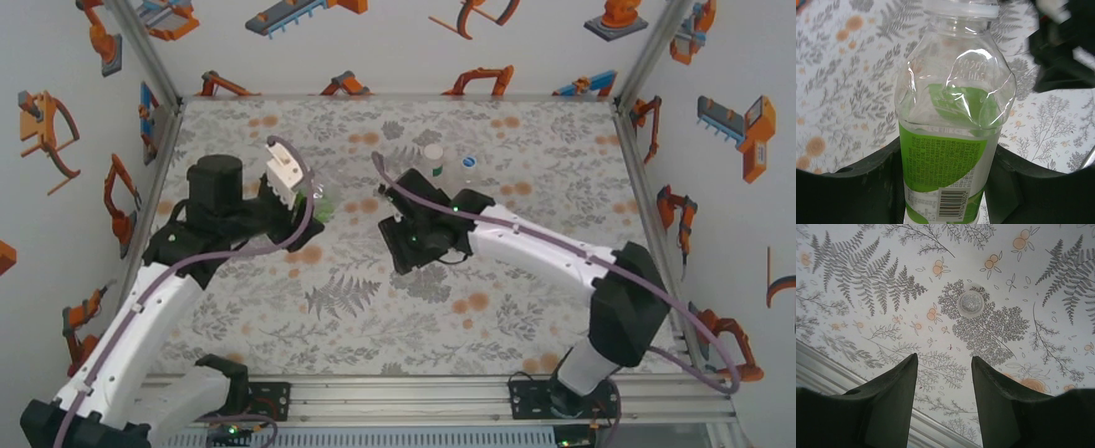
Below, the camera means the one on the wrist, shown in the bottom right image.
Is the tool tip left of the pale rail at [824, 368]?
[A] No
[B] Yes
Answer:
[A]
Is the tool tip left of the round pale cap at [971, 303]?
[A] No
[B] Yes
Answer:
[B]
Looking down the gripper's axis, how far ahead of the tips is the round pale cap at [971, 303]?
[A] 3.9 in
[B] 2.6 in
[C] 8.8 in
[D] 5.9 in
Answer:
[A]
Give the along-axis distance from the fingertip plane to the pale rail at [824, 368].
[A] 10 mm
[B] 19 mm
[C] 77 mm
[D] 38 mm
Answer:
[C]
